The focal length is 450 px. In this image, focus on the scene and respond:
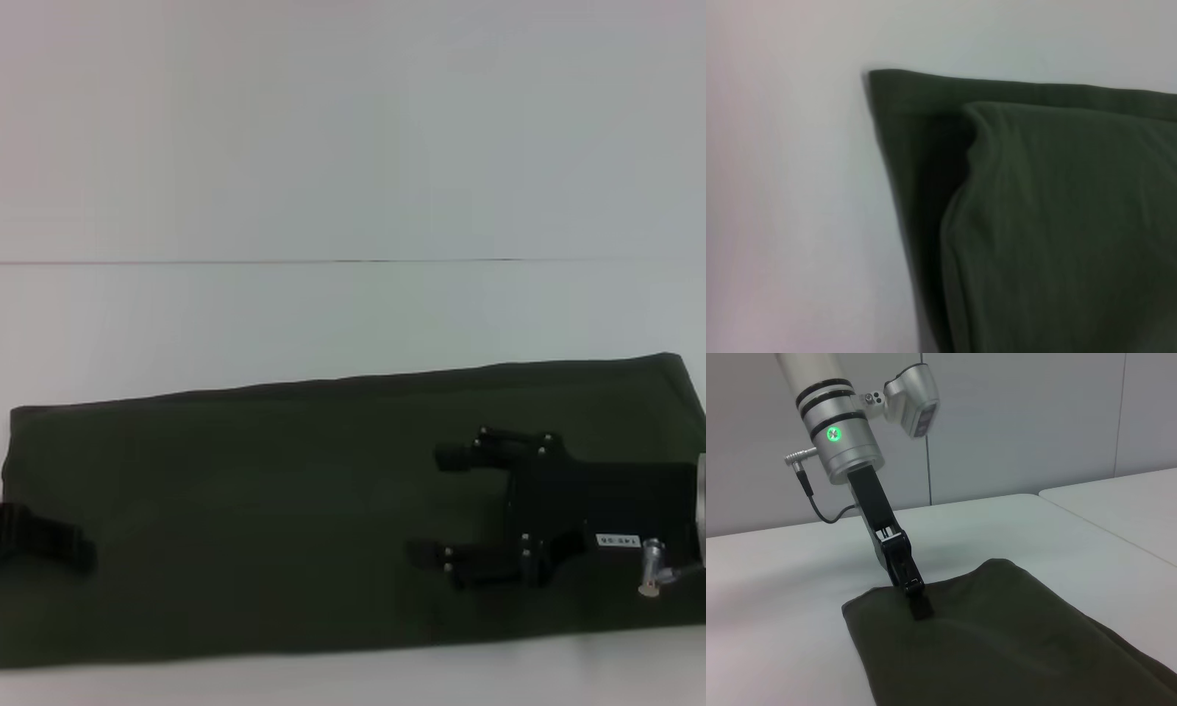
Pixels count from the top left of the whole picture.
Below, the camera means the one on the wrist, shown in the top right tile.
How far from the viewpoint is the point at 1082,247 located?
235 millimetres

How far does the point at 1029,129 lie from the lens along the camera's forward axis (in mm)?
229

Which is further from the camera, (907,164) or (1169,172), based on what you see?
(1169,172)

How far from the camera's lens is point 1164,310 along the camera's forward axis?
25.1 cm

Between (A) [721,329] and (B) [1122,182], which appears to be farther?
(B) [1122,182]

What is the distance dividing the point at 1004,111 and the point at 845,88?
0.248ft

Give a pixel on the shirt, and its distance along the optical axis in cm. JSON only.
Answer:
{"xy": [1058, 221], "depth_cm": 23.1}

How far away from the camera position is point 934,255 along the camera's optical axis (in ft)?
0.640

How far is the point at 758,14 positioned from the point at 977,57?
10.8cm

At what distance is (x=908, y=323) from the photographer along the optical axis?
183 millimetres

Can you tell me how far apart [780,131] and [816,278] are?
5.9cm

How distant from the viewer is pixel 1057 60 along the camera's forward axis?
267 mm

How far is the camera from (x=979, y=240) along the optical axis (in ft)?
0.643

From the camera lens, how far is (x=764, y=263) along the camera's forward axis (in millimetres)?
162

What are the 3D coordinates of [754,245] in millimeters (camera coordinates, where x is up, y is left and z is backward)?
(-24, 65, -162)

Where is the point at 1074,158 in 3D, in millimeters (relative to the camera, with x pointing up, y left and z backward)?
(12, -76, -247)

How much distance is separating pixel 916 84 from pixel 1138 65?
6.96 inches

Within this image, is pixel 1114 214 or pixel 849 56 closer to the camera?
pixel 849 56
